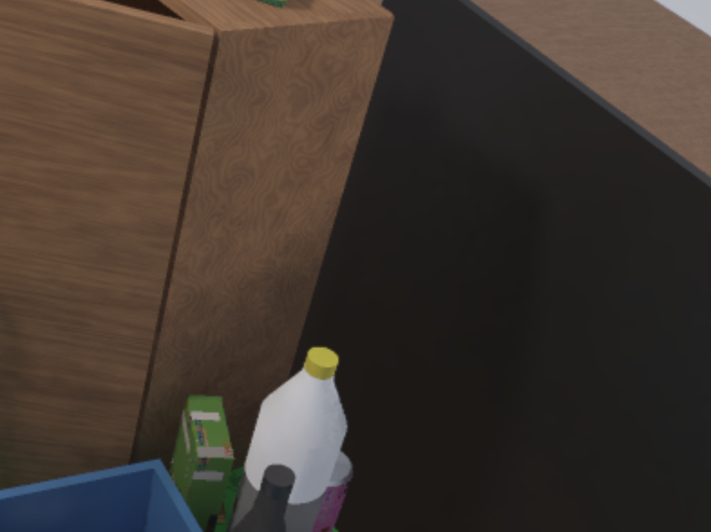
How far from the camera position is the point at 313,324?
5.904 ft

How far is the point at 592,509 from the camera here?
4.520 ft

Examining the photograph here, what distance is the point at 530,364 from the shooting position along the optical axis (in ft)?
4.694

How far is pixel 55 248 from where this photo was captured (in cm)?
107.0

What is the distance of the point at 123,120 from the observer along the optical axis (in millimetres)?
1002

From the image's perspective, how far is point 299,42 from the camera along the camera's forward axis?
1.043m

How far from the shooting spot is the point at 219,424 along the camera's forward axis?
117.5 cm

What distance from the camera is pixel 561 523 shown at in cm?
142.3

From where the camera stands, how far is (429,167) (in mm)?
1535
